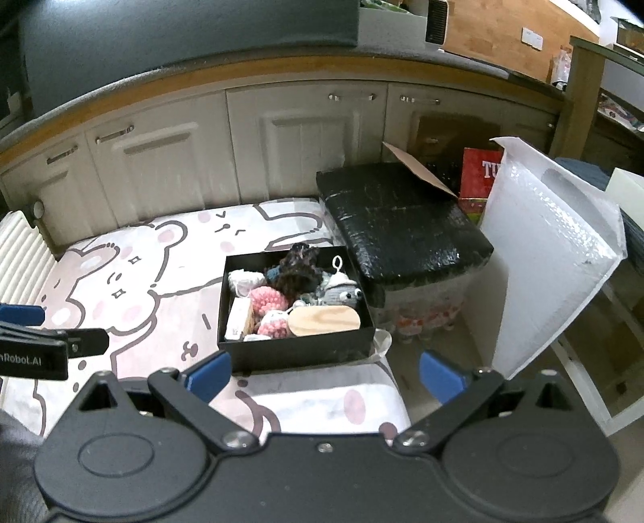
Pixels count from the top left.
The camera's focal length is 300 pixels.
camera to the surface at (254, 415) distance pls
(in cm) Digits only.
33.5
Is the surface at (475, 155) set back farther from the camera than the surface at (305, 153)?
No
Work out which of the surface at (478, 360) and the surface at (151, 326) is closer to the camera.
surface at (151, 326)
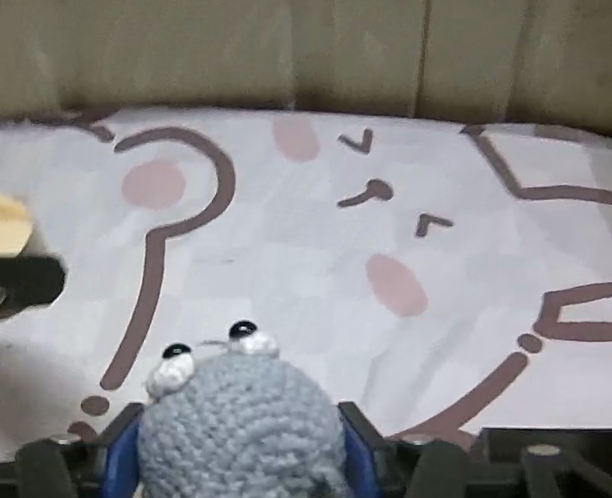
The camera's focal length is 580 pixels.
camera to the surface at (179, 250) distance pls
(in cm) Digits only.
33.5
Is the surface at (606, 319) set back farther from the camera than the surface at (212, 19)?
No
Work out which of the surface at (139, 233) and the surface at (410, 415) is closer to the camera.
surface at (410, 415)
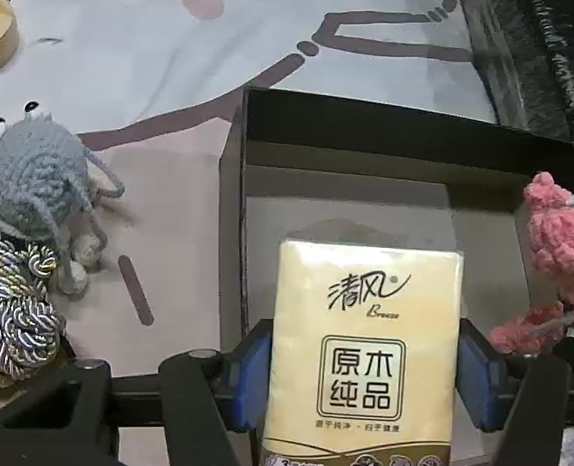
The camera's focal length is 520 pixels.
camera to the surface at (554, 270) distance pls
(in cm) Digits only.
17.6
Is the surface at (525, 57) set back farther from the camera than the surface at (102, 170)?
Yes
